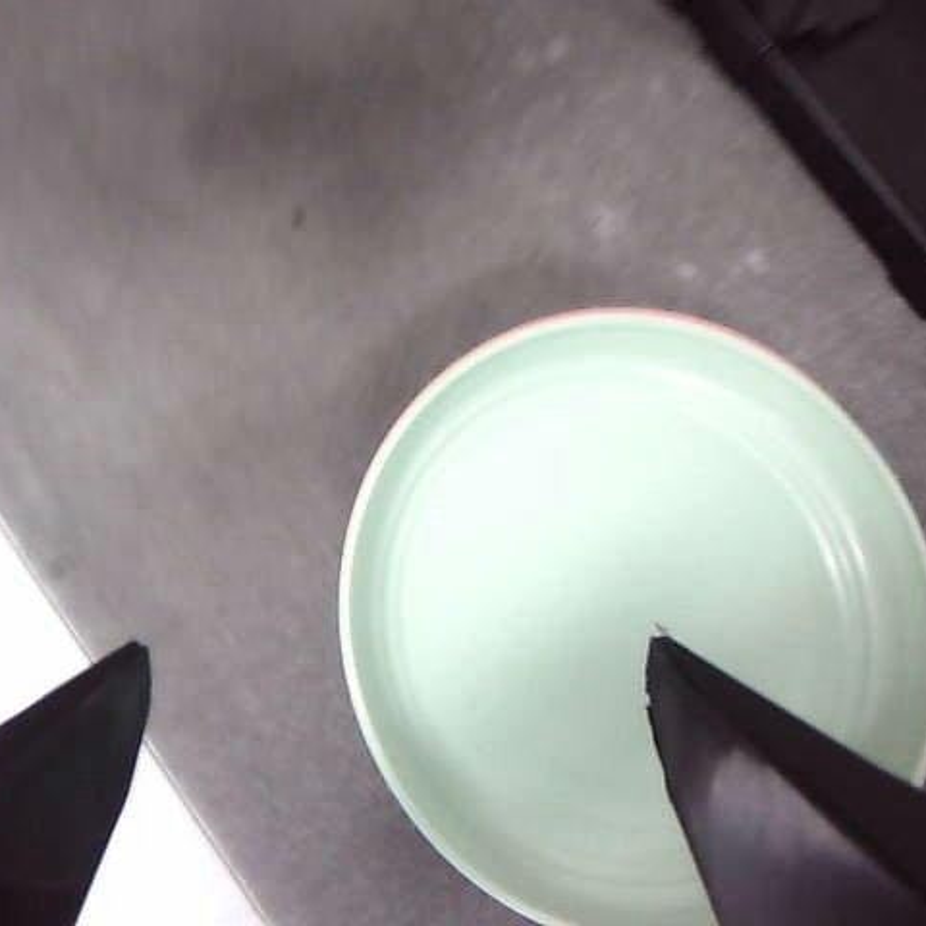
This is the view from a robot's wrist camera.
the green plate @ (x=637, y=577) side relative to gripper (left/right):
Right.
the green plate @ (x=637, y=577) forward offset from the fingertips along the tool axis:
17 centimetres.
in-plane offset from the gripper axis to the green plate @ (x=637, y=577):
9 centimetres right; 8 centimetres down.
